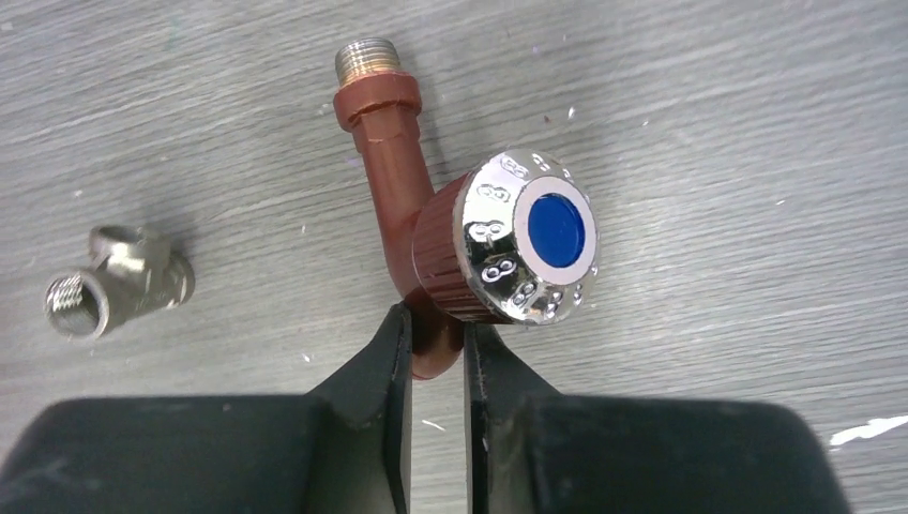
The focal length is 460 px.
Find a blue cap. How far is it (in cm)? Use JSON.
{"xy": [559, 230], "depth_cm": 9.7}
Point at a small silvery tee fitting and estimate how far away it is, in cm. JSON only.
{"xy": [118, 284], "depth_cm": 16.0}
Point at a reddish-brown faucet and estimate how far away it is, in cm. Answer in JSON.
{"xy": [402, 203], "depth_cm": 13.6}
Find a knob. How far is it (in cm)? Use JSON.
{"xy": [482, 257], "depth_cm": 9.1}
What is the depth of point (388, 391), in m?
0.081
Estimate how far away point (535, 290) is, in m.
0.095
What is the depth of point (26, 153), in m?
0.197
